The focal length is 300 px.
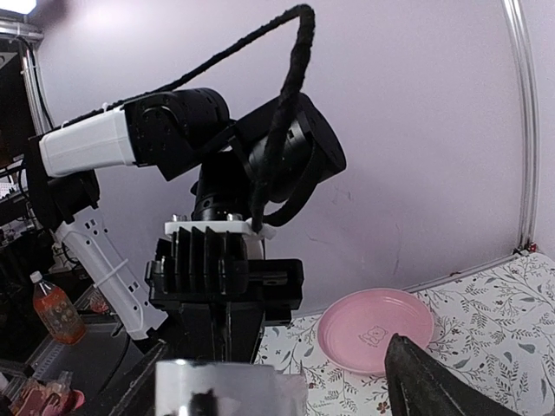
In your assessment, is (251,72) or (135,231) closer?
(251,72)

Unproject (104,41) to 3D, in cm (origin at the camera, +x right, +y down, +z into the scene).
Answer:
(-34.1, -32.4, 44.9)

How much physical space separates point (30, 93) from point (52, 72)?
0.221ft

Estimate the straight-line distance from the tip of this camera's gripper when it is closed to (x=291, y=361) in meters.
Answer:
0.41

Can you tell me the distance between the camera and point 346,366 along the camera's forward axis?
1.330 feet

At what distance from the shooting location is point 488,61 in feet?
1.43

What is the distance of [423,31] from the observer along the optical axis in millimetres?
427

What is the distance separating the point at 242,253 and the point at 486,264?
0.67 meters

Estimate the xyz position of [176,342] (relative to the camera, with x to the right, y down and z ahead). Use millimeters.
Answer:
(-145, 195, 374)

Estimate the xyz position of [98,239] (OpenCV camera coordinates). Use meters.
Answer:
(-0.240, 0.045, 0.344)

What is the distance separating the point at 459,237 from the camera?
56.2 centimetres

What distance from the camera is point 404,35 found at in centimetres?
43.3

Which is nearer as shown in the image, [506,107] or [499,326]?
[499,326]

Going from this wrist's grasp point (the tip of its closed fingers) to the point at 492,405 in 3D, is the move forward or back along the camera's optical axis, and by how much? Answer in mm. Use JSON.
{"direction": "back", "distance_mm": 47}

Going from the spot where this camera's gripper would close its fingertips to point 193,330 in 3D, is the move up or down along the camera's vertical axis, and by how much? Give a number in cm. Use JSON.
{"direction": "down", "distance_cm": 1.9}

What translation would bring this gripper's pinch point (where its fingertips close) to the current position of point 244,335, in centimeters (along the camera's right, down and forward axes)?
(-2.0, 2.1, 6.2)

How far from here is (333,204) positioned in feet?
1.81

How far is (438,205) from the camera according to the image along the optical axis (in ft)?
1.77

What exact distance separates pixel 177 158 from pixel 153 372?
0.17 m

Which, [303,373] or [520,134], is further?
[520,134]

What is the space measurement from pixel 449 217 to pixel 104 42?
78.7 centimetres

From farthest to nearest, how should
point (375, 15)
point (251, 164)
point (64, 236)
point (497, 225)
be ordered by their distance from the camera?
point (497, 225)
point (375, 15)
point (64, 236)
point (251, 164)

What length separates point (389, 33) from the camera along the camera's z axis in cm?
43.4

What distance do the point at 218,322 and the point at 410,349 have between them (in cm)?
11.2

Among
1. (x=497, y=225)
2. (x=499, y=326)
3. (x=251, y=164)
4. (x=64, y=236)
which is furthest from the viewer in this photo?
(x=497, y=225)

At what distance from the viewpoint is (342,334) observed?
47.1cm
